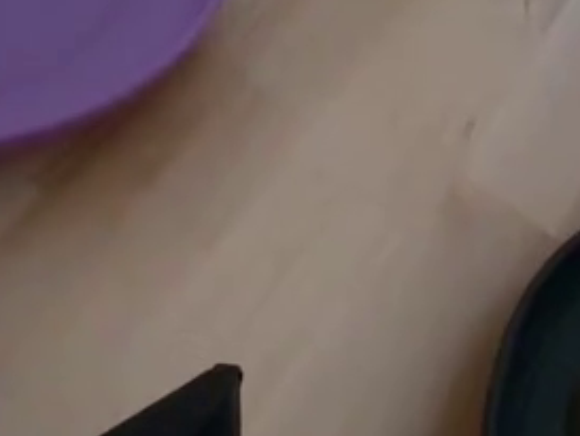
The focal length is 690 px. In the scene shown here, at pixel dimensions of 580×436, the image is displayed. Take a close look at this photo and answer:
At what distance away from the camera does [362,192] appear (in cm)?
22.2

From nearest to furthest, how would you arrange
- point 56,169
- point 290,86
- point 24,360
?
point 24,360 → point 56,169 → point 290,86

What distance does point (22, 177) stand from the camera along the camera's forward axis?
19.6 cm

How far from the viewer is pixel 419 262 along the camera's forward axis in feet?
0.704

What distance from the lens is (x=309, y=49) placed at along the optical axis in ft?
0.801

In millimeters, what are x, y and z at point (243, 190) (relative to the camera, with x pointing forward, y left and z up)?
(212, 13, 8)

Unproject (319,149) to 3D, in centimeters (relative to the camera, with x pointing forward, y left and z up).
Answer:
(22.5, -1.0, 2.1)

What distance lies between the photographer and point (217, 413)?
0.090 m

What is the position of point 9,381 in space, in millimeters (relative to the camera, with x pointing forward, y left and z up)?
(170, 68, -40)

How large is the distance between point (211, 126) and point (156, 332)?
69 mm

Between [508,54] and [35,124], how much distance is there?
177mm

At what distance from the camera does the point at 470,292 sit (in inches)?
8.43

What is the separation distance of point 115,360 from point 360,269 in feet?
0.247

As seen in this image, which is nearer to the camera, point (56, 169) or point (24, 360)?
point (24, 360)

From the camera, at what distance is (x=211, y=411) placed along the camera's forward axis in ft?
0.285

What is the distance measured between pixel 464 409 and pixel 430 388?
0.47 inches

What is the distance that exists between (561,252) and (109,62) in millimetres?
146

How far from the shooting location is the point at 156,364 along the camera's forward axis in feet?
0.593

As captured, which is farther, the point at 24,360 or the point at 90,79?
the point at 90,79

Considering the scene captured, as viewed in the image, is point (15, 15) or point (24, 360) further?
point (15, 15)

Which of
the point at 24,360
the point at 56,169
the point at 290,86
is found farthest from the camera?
the point at 290,86

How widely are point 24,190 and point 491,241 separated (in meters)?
0.143

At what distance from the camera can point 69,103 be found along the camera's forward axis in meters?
0.196
